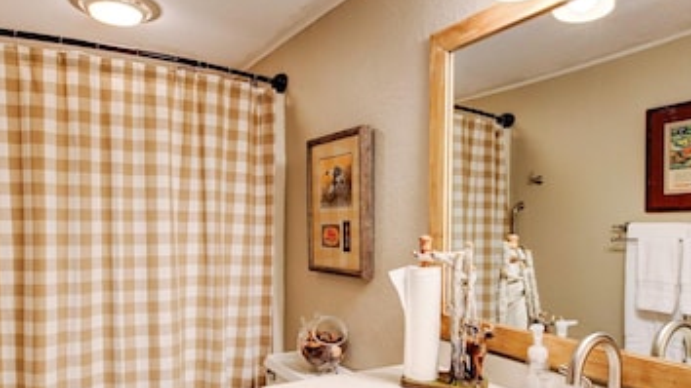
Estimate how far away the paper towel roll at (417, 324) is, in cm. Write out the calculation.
Edge pixels: (415, 264), (415, 382)
True size ~ 30.7 cm
Apparent size = 382 - 264 = 118 px
Focal length ~ 480 px
Depth = focal length * true size / apparent size = 480 * 30.7 / 118 = 124.9 cm
